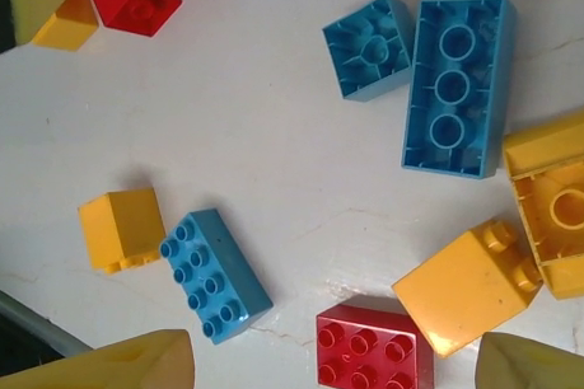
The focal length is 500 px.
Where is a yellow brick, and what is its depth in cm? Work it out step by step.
Pixel: (471, 287)
Opposite edges: (414, 321), (523, 253)
Size in the image = sqrt((523 - 414)**2 + (321 - 253)**2) = 128 px
True size ~ 4.7 cm
Distance from the camera = focal length * true size / size in the image = 500 * 4.7 / 128 = 18.4 cm
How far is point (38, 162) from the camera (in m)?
0.369
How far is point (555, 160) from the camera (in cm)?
16.7
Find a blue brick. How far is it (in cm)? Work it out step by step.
Pixel: (224, 291)
Opposite edges: (181, 223), (244, 328)
Size in the image = sqrt((244 - 181)**2 + (328 - 223)**2) = 122 px
True size ~ 6.3 cm
Distance from the camera = focal length * true size / size in the image = 500 * 6.3 / 122 = 25.8 cm
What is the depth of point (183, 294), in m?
0.294
